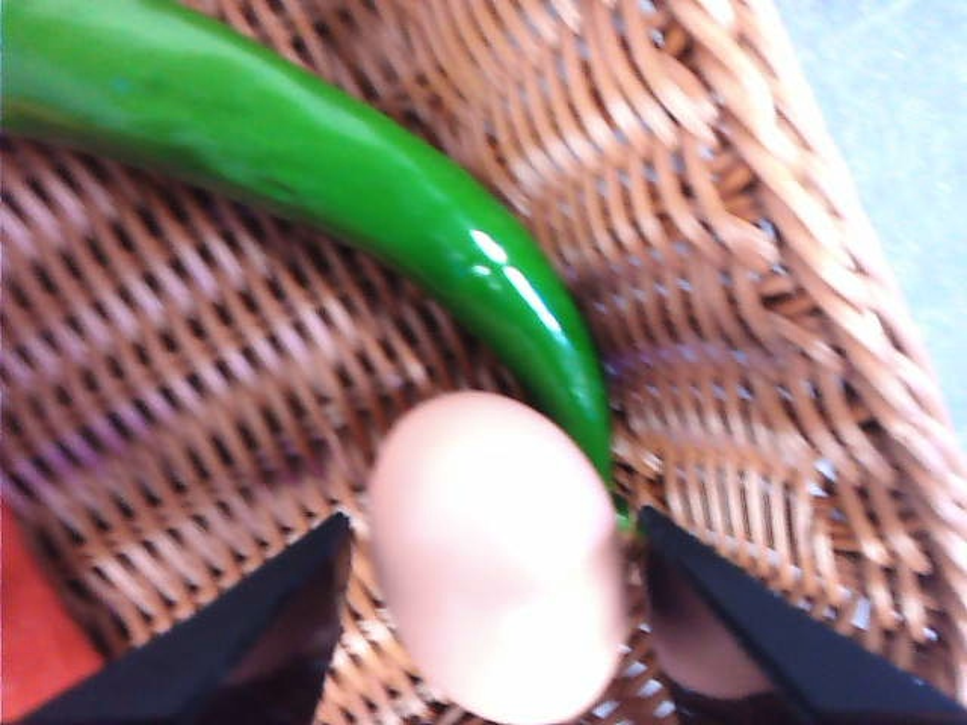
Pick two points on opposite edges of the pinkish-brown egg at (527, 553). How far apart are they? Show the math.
Actual size ~ 4.2 cm
Edge pixels: (380, 583), (619, 535)
Size in pixels = sqrt((619 - 380)**2 + (583 - 535)**2) = 244 px
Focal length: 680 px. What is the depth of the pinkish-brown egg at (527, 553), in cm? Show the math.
Depth = focal length * actual size / size in pixels = 680 * 4.2 / 244 = 11.7 cm
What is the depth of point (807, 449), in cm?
11.9
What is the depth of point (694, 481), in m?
0.144
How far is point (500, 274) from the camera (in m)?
0.117
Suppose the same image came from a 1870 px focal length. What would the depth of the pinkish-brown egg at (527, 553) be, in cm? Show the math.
Depth = focal length * actual size / size in pixels = 1870 * 4.2 / 244 = 32.2 cm
